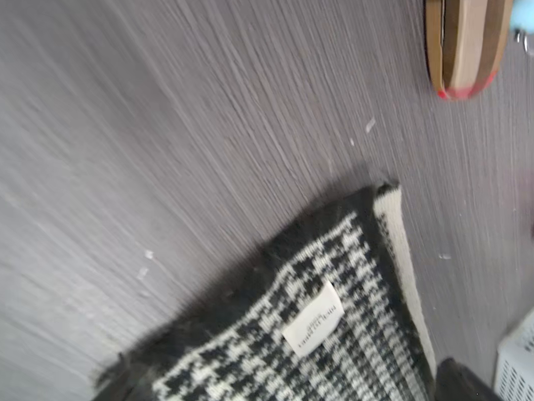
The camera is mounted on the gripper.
### Report the 3D vector pointing from the gripper's fingertips to the white label. Axes: x right, y down, z forward. Units: inches.
1.0, 1.4, 6.5

